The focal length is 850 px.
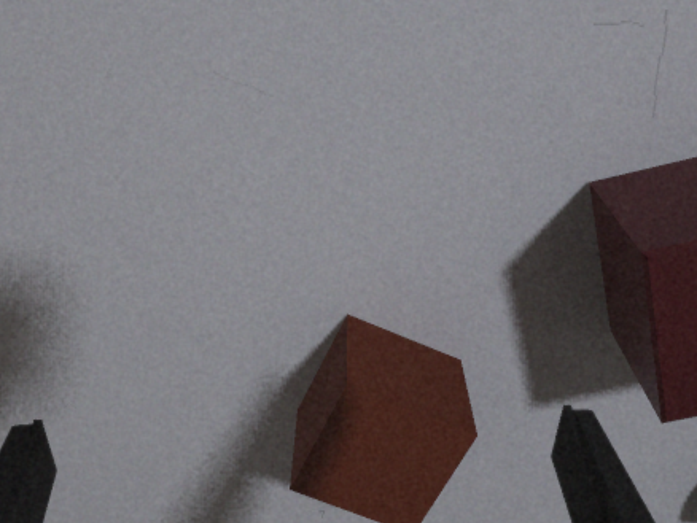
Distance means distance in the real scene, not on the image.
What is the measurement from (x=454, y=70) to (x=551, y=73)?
2.4 cm

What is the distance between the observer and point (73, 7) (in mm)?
202

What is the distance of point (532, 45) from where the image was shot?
0.206 metres

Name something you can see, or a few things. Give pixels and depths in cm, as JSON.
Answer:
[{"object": "block", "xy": [382, 426], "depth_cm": 21.0}]

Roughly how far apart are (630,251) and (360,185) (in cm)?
7.0

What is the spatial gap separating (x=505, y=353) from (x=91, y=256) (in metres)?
0.119

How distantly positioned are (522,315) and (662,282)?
59 millimetres

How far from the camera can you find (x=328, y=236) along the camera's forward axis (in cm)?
22.7

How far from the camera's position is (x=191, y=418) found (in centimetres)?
25.3

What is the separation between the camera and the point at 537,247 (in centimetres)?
22.8

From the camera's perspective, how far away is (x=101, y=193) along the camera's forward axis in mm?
222

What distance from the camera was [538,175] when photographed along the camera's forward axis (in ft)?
0.721

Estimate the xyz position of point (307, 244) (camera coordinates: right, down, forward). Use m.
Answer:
(-0.011, -0.005, 0.228)

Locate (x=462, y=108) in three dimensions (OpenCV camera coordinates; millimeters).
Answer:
(28, -38, 212)

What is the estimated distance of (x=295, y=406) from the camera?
9.87 inches
